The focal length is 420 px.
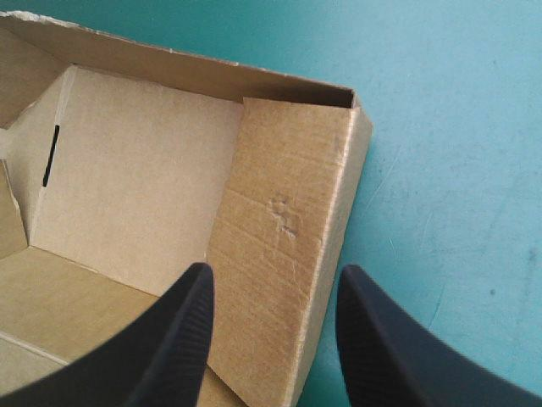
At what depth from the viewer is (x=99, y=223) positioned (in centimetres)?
38.3

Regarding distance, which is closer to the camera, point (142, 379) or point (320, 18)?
point (142, 379)

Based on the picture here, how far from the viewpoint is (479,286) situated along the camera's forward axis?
30.1cm

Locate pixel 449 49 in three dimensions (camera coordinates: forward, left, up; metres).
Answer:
(0.326, -0.138, 0.104)

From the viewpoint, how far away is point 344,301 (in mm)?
110

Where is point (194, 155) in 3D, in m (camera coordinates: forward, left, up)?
(0.365, 0.066, 0.025)

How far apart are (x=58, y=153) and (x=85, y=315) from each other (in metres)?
0.161

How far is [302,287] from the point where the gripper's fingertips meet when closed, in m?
0.110

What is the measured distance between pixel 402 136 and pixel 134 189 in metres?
0.235

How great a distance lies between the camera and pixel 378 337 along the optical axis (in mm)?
82

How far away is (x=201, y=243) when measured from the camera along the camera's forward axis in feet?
1.176

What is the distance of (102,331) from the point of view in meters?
0.308

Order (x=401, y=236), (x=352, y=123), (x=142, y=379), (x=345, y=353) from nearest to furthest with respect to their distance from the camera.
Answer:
(x=142, y=379) < (x=345, y=353) < (x=352, y=123) < (x=401, y=236)

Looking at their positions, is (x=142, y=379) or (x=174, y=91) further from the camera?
(x=174, y=91)

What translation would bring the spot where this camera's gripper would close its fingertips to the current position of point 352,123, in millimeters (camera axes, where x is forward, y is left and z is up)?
(101, -43, 64)

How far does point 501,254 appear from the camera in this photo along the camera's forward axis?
30.0 centimetres

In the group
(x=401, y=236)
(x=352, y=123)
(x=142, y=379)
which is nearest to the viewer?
(x=142, y=379)

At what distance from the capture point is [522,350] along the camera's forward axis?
0.290 metres

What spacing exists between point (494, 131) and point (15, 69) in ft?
1.283

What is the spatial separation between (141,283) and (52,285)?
70 mm

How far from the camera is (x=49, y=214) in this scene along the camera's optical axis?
39.6 cm

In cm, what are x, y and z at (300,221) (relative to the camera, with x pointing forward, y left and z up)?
(23.7, -1.7, -2.2)

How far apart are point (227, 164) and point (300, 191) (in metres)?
0.130

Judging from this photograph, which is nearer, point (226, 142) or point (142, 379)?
point (142, 379)

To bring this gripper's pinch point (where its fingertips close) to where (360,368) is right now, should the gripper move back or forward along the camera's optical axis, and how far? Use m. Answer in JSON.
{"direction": "back", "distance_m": 0.027}

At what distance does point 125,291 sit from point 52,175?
0.442 feet

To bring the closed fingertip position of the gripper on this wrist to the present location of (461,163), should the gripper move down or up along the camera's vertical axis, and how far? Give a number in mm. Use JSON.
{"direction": "up", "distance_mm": 47}
